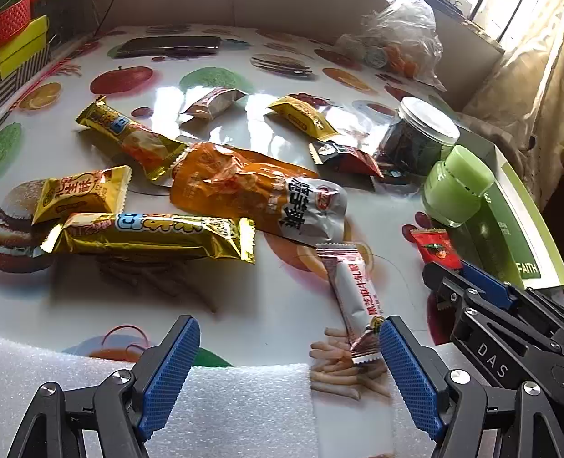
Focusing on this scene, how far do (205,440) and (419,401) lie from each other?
9.6 cm

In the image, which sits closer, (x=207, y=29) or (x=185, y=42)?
(x=185, y=42)

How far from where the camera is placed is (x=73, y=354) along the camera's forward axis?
4.31 inches

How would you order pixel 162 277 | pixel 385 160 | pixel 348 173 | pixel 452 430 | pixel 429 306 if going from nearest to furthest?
pixel 452 430
pixel 162 277
pixel 429 306
pixel 348 173
pixel 385 160

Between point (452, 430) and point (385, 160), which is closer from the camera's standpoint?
point (452, 430)

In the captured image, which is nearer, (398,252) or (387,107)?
(398,252)

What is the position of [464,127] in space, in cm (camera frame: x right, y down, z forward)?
(34.3, -19.9, 42.2)

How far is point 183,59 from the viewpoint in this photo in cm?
32.2

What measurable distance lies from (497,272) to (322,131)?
0.210 metres

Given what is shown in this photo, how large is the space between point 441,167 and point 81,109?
35.9cm

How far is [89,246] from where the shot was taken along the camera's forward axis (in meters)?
0.134

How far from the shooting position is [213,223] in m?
0.152

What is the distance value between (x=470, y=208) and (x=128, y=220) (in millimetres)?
261

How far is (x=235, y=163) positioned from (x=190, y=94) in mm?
142

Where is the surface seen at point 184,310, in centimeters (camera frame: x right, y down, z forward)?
(-5.3, 4.4, 14.1)

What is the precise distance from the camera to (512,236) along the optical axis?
257mm

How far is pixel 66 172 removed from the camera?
173 mm

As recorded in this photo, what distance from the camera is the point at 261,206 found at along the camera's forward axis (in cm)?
18.2

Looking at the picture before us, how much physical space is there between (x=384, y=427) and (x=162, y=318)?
139 millimetres

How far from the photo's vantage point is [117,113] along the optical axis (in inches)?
7.55

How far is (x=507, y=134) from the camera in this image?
55.0 cm

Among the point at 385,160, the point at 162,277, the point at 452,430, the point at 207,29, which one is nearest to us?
the point at 452,430

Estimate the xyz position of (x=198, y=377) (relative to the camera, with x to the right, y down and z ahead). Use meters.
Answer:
(-0.042, 0.072, 0.119)
